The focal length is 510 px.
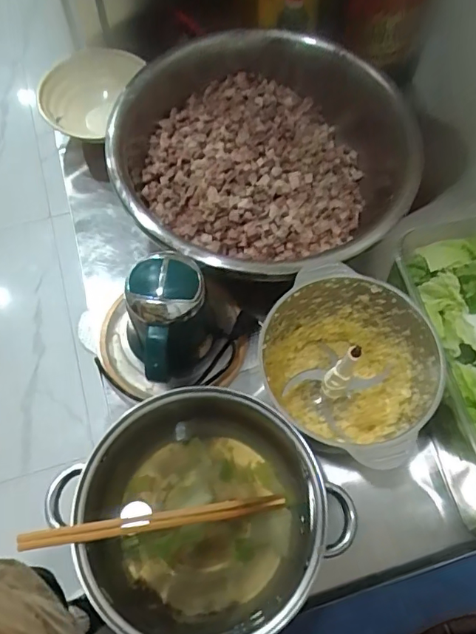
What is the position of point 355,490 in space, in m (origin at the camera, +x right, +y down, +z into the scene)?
(0.140, 0.205, 0.601)

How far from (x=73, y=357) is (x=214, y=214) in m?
0.962

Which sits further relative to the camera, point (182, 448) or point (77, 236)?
point (77, 236)

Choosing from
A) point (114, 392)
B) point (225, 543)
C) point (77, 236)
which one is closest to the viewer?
point (225, 543)

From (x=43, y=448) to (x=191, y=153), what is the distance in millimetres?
1267

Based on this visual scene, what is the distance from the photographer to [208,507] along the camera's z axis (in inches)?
20.83

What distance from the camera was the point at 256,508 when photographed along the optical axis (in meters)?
0.552

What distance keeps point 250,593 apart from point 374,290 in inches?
13.72

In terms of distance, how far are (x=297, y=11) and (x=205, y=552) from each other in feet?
2.373

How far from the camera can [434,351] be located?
0.528 m

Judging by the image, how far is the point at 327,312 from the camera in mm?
619

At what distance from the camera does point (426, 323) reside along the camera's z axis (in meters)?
0.536

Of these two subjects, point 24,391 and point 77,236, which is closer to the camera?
point 77,236

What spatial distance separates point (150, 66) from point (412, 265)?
42.4 centimetres

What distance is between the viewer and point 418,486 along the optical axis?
1.933ft

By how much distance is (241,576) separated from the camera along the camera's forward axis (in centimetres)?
53.6

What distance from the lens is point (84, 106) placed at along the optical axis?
0.778m

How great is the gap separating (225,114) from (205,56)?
81 millimetres

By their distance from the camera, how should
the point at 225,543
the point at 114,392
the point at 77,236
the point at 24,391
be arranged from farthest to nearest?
the point at 24,391 > the point at 77,236 > the point at 114,392 > the point at 225,543

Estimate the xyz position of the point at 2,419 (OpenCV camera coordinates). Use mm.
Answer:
(-745, 324, 1607)

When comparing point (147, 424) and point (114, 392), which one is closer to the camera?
point (147, 424)

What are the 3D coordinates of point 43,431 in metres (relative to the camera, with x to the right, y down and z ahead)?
(-0.614, 0.360, 1.601)

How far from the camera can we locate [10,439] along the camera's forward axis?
1.626 meters
